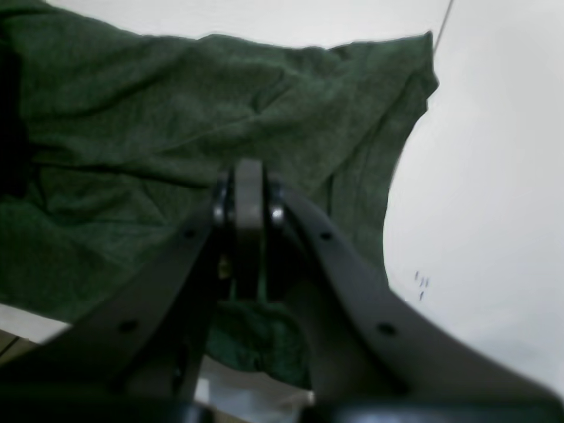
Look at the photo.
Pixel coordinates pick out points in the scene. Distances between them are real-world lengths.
pixel (183, 37) to pixel (365, 93) dist - 113 mm
depth at pixel (107, 63) - 189 mm
pixel (355, 49) distance to camera - 188 mm
distance from camera to pixel (263, 124) - 187 mm
depth of pixel (333, 71) - 189 mm
pixel (355, 49) distance from pixel (333, 71) - 17 mm
